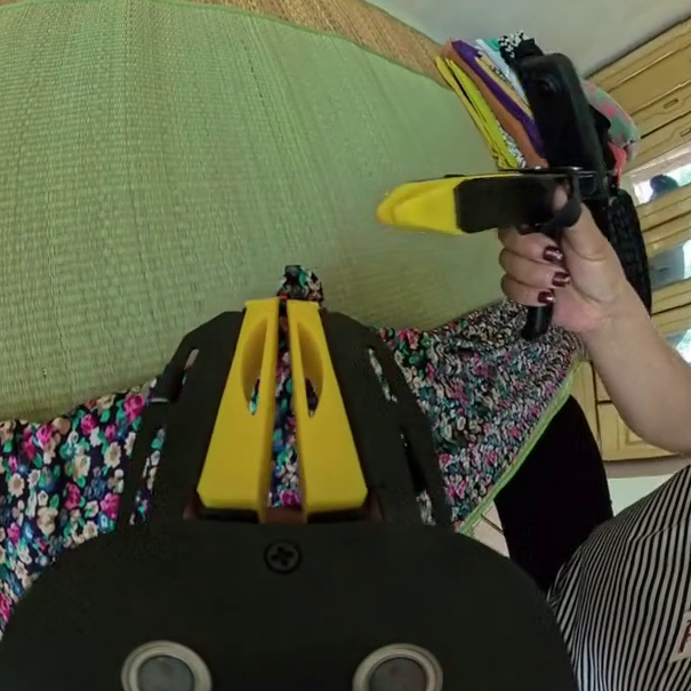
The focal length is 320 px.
I want to know how far the spot at 202,581 is from the camera. Use millimeters. No need to be exact. Say it as you would aloud. forty-three millimetres
How much distance separates the camera from the spot at 206,549? Use millimeters. No need to be exact. Say it as you would aloud. forty-seven millimetres
Can you tell if the spot at 311,577 is more than 20 millimetres away from the camera? yes
What is the direct line distance between the spot at 202,581 and the spot at 190,573? Use millimeters. No need to be exact. Say it as you would aloud. three millimetres
How distant is the spot at 206,549 from the spot at 311,577? Use millimeters. No need to be exact. Say it as you would aloud. nineteen millimetres
What is the distance between the camera and the spot at 355,575? Use millimeters. No need to be exact. Say it as you would aloud. forty-nine millimetres
Give me the depth of the spot at 190,573. Use millimeters. No need to be exact. Say it as you would aloud. forty-four millimetres
